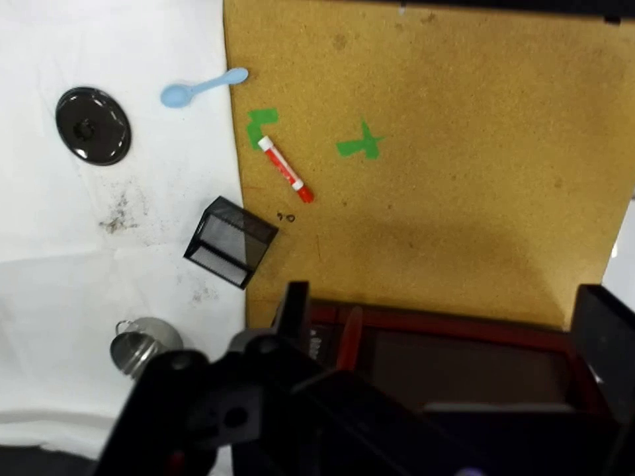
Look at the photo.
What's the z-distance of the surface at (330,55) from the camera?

664 mm

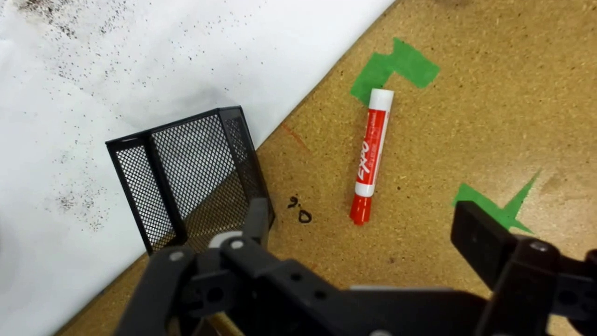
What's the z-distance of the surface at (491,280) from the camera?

130 mm

